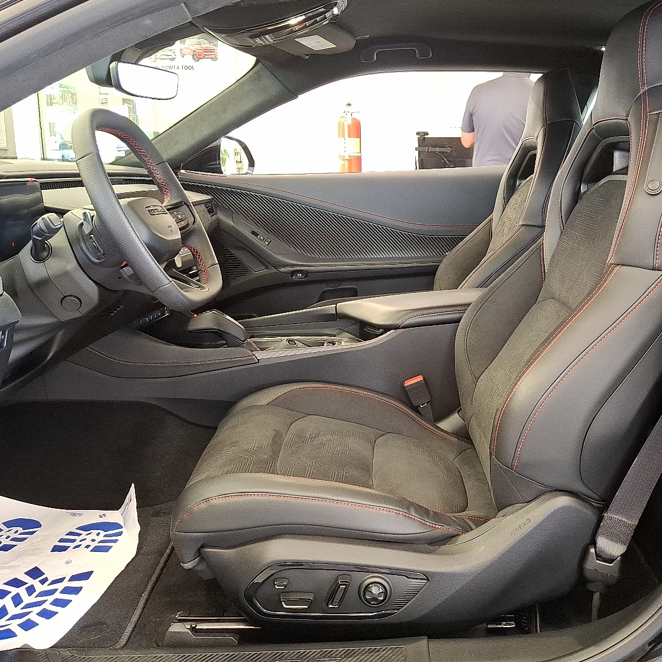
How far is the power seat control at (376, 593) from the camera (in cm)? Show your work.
Edge pixels: (359, 591), (390, 591)
Real size ≈ 4.3 cm
Apparent size = 390 − 359 = 31 px
Focal length ≈ 680 px
Distance = focal length × real size ÷ apparent size = 680 × 4.3 ÷ 31 = 94.3 cm
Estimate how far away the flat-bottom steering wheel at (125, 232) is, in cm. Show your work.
Edge pixels: (84, 111), (203, 305)
Real size ≈ 37.5 cm
Apparent size = √((203 − 84)² + (305 − 111)²) = 228 px
Distance = focal length × real size ÷ apparent size = 680 × 37.5 ÷ 228 = 111.8 cm
